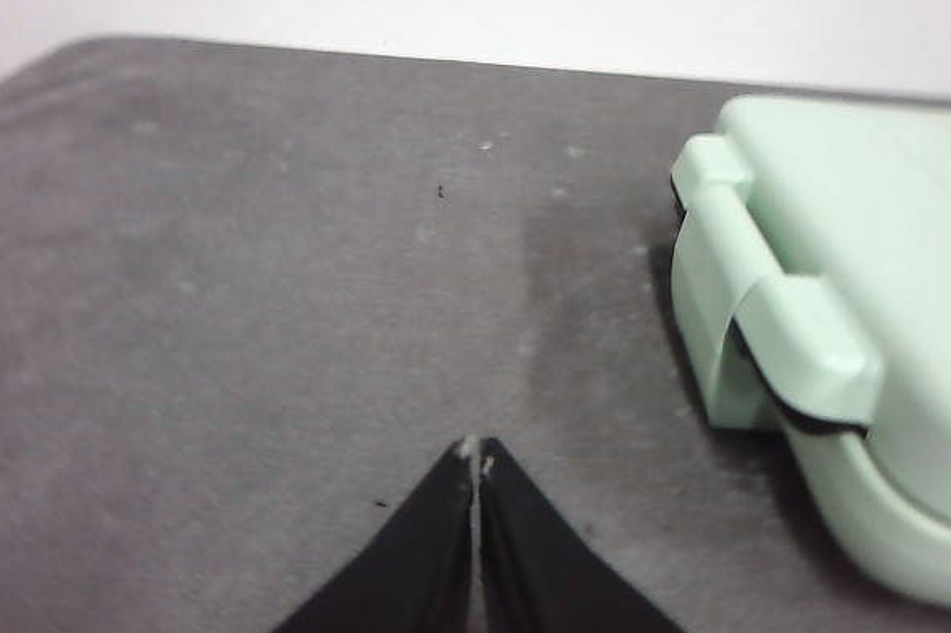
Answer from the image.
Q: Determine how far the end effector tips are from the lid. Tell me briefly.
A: The lid sits 7.6 inches from the gripper's fingertips.
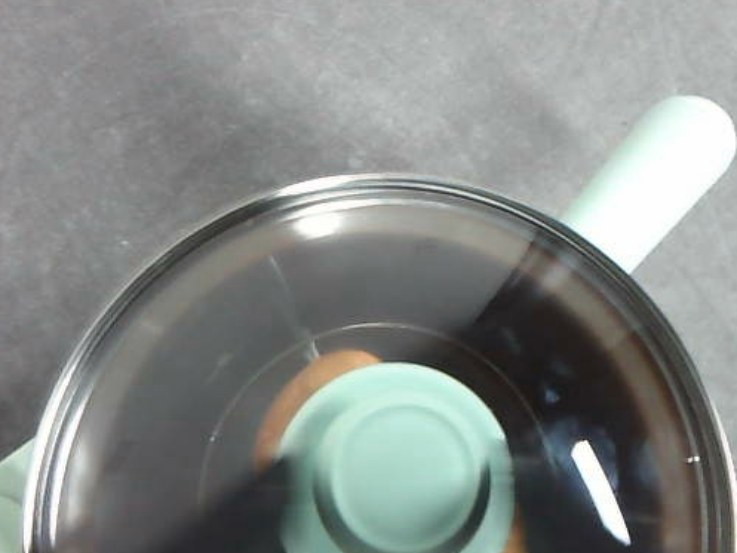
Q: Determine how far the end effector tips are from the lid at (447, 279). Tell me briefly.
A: The lid at (447, 279) sits 2.6 inches from the gripper's fingertips.
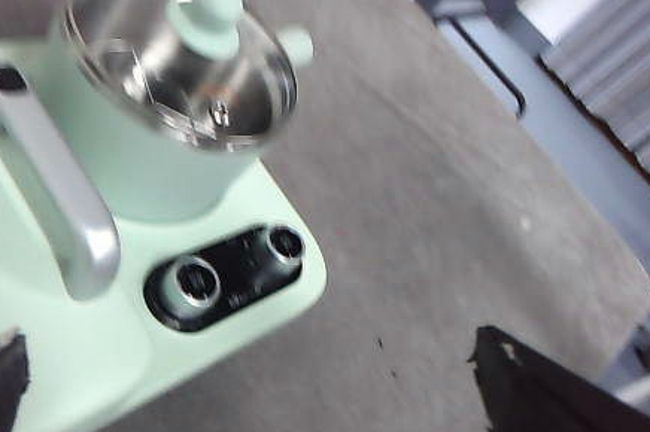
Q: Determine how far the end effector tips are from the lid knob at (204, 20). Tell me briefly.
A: The lid knob at (204, 20) sits 11.9 inches from the gripper's fingertips.
